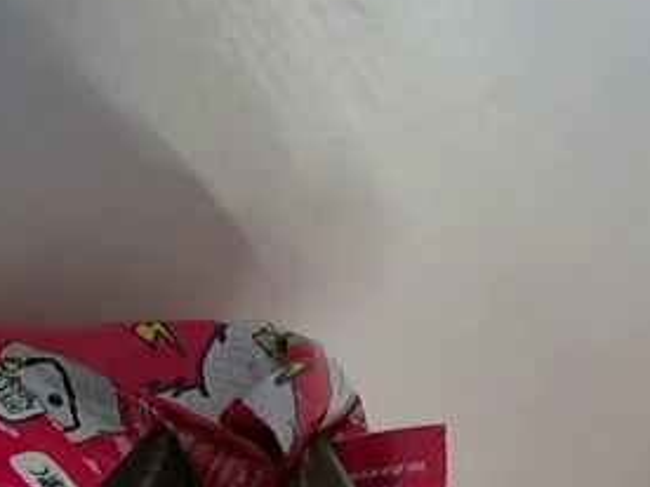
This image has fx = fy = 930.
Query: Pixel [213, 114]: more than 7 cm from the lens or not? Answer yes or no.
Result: yes
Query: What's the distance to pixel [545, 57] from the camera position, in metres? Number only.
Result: 0.166
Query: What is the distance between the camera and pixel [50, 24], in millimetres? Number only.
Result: 137
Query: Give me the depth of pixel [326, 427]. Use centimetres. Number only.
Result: 14.1
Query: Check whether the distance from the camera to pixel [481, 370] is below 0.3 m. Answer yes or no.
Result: yes
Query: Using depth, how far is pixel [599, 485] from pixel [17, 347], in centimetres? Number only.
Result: 16.2
